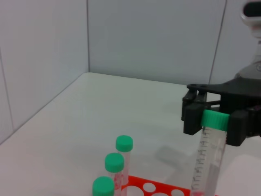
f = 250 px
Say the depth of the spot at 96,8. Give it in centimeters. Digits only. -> 69.1
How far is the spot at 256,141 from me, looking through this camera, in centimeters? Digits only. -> 51.5
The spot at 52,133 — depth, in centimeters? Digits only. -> 48.6
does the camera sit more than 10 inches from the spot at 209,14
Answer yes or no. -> yes
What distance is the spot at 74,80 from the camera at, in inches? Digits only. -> 27.8
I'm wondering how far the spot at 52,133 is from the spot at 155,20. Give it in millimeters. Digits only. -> 407
